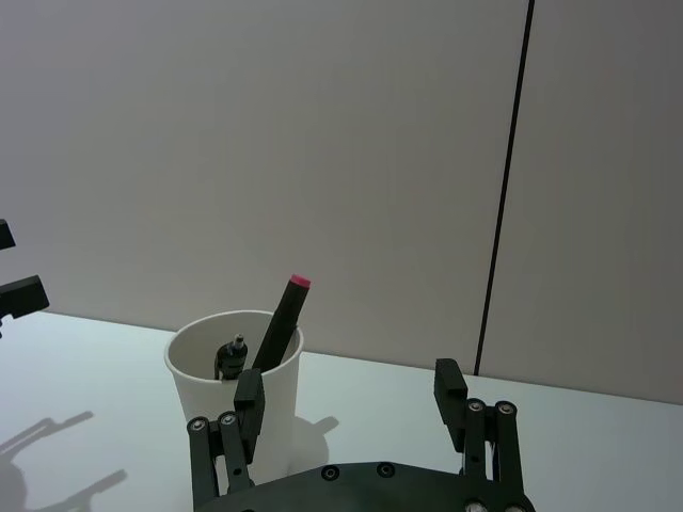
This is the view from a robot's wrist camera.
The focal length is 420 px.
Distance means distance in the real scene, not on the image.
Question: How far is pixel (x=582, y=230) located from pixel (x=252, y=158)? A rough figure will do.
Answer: It's about 31 cm.

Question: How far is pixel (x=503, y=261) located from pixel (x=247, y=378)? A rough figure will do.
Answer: It's about 31 cm.

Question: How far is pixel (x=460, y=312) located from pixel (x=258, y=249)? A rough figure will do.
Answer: It's about 22 cm.

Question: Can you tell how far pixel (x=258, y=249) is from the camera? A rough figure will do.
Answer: Depth: 45 cm.

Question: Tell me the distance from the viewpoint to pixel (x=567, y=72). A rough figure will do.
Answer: The camera is 32 cm from pixel (x=567, y=72).

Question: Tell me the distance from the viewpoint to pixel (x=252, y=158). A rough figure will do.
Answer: That's 41 cm.

